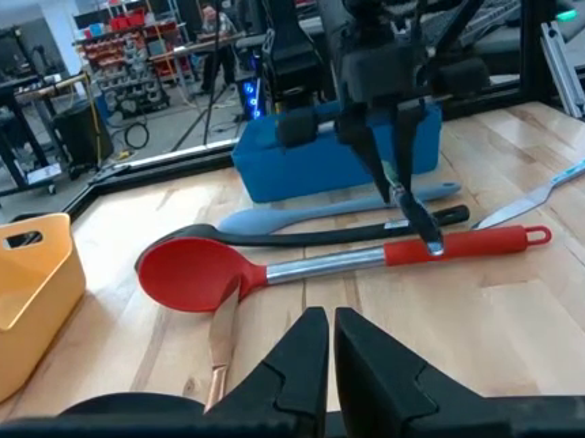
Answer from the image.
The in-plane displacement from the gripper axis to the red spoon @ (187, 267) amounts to 10.0 cm left and 9.0 cm down.
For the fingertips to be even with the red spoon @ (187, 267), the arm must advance 25.7 cm.
